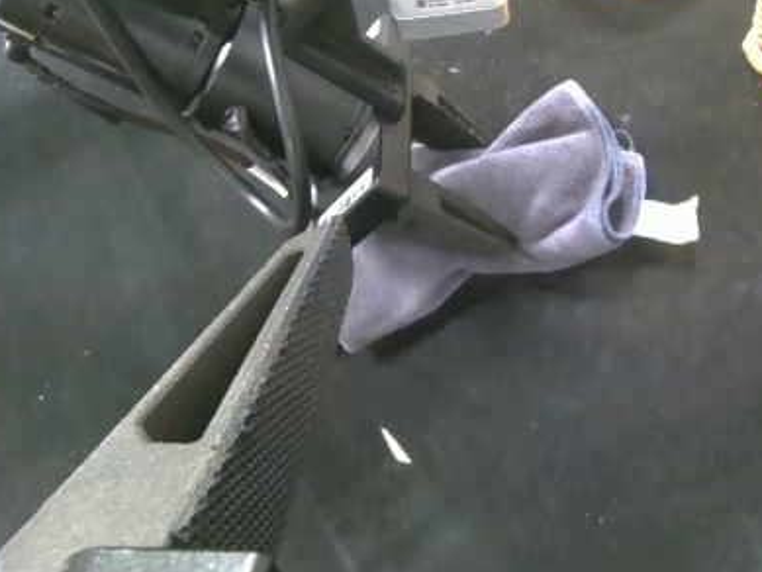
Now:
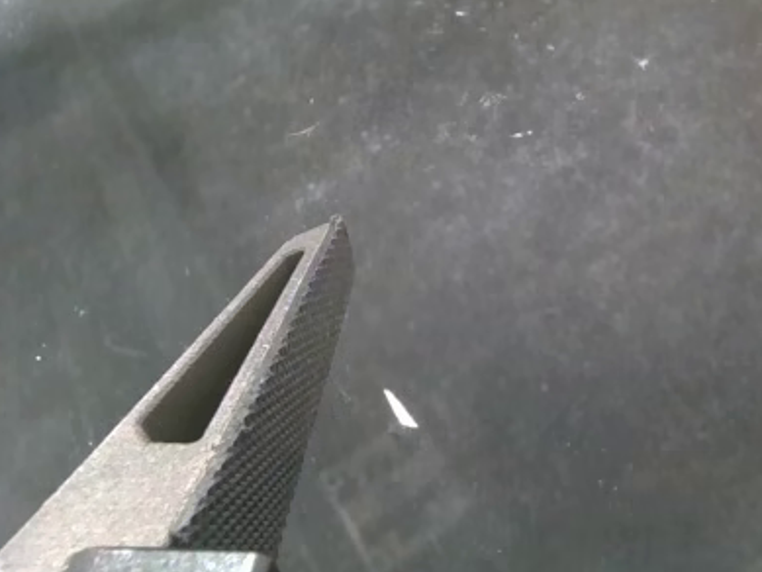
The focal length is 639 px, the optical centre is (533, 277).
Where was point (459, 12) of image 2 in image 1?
[453, 69]
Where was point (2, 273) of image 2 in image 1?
[8, 315]
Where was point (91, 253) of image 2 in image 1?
[95, 296]
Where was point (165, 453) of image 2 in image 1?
on the gripper
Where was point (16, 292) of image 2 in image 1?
[21, 334]
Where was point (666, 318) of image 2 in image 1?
[649, 358]
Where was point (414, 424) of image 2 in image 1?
[408, 460]
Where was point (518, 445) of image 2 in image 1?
[508, 480]
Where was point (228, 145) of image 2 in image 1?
[231, 193]
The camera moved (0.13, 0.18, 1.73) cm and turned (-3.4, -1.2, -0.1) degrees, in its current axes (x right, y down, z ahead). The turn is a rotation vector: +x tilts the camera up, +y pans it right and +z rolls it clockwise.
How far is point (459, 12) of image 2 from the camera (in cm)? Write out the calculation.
Same point in image 1: (453, 69)
Lens distortion: small
Corrected for the turn = (453, 69) rotated by (3.4, 1.2, 0.1) degrees = (465, 27)
Disparity in y = 27 - 12 = 15 px
Pixels from centre = 27 - 277 = -250 px
Depth = (focal length · move down - pixels from centre · move ahead) / disparity = (639 · 0.18 - (-250) · 1.73) / 15 = (115.02 - (-432.5)) / 15 = 547.52 / 15 = 36.5 cm
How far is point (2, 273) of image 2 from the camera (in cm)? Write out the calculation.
Same point in image 1: (8, 315)
Lens distortion: too large to triangulate
Estimated depth ≈ 34.4 cm
